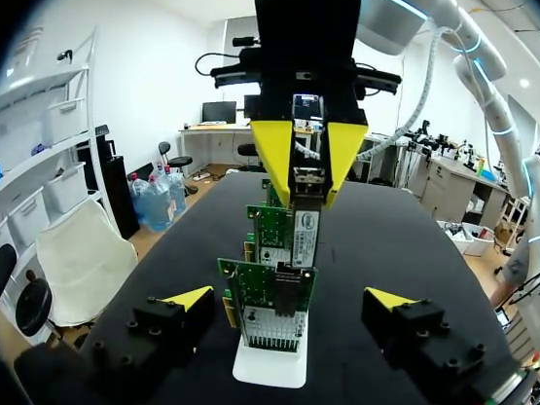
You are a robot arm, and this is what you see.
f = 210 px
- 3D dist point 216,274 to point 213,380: 17 cm
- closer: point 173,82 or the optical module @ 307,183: The optical module @ 307,183
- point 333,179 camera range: 8 cm
